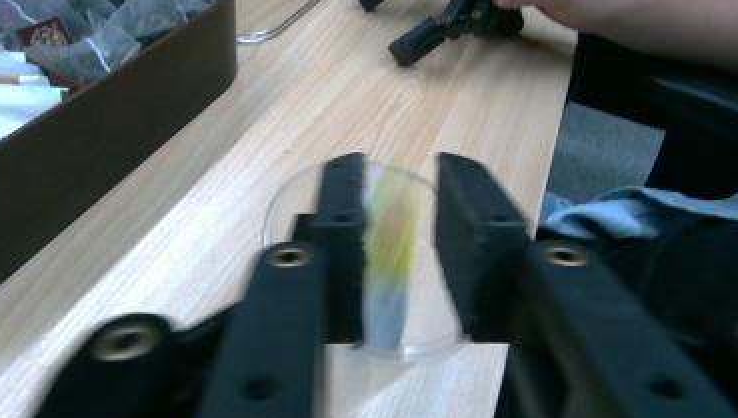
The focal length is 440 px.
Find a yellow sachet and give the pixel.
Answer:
(391, 243)

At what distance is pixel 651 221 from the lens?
13.25 inches

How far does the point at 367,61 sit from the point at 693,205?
27.6 centimetres

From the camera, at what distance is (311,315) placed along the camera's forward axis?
63 millimetres

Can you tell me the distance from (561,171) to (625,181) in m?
0.20

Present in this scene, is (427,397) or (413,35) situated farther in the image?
(413,35)

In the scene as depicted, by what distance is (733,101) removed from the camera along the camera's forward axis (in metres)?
0.35

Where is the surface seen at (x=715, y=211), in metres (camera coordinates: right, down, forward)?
(0.256, 0.001, 0.317)

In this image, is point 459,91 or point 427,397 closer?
point 427,397

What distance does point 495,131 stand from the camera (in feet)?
1.06

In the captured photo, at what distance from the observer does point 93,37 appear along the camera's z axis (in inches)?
8.29

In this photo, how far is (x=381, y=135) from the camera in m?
0.29

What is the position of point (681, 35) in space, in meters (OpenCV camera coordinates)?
(0.251, -0.140, 0.344)

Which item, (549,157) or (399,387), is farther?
(549,157)

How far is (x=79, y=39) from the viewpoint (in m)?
0.21

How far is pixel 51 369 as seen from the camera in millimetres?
177

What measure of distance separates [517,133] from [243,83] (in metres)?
0.20

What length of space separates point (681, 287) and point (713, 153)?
190 mm
